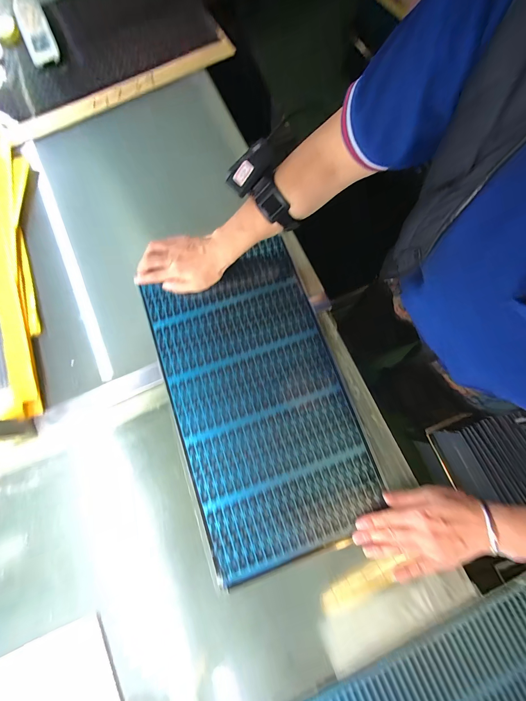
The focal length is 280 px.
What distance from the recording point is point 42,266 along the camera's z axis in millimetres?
520

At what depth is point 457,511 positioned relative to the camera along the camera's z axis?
343mm

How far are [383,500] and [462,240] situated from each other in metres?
0.347

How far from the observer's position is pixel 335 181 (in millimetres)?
355

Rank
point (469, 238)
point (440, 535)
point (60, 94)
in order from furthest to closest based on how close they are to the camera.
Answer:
point (60, 94)
point (440, 535)
point (469, 238)

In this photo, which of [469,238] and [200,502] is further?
[200,502]

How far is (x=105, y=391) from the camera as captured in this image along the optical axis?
1.422ft

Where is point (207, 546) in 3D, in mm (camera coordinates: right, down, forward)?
(-76, 270, 385)

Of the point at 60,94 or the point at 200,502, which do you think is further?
the point at 60,94

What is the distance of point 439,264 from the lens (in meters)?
0.247

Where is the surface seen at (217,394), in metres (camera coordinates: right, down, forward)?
(-0.070, 0.068, 0.432)

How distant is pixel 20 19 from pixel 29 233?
1.821 feet

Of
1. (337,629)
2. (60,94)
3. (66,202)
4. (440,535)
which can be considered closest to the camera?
(440,535)

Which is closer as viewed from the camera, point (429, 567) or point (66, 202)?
point (429, 567)

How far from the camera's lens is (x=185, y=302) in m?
0.474

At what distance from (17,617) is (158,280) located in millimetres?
505

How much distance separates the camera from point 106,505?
1.330 ft

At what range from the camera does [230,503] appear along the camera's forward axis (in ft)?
1.301

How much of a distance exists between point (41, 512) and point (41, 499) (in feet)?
0.059

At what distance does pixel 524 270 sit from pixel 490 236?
3.3 centimetres

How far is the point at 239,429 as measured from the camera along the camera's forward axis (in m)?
0.421

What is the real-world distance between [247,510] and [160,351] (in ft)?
0.889

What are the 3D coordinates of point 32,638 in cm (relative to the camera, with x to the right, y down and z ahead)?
(-30.0, 37.4, 36.4)
